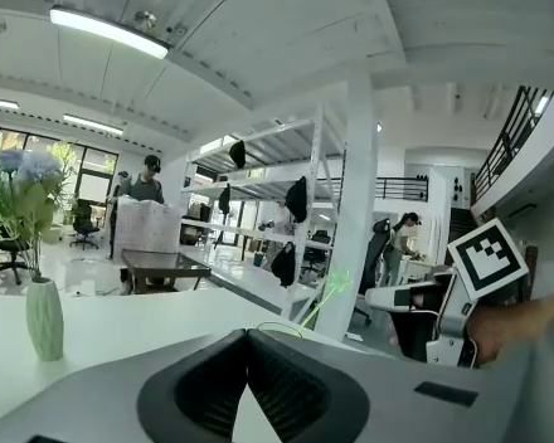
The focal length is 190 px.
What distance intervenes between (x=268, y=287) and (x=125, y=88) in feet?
13.893

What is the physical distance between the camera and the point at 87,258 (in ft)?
9.625

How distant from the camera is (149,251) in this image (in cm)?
183.9

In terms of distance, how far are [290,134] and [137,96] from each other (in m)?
3.436

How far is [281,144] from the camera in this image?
197.3 cm

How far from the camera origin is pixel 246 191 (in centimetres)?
221.9

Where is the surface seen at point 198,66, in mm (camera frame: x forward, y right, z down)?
(2136, -1005, -2208)

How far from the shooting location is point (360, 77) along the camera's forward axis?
179.4 centimetres

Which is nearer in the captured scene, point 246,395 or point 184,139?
point 246,395

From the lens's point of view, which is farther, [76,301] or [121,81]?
[121,81]

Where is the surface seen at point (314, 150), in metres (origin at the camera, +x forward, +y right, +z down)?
(1.372, 0.277, -0.519)

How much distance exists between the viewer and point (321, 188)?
1602mm

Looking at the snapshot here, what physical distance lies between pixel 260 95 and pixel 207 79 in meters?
0.910

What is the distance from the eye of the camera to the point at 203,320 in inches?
19.17

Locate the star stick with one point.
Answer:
[335,283]

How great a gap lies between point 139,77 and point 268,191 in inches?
120.00

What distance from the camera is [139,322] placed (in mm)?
368

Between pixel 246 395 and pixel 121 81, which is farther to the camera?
pixel 121 81
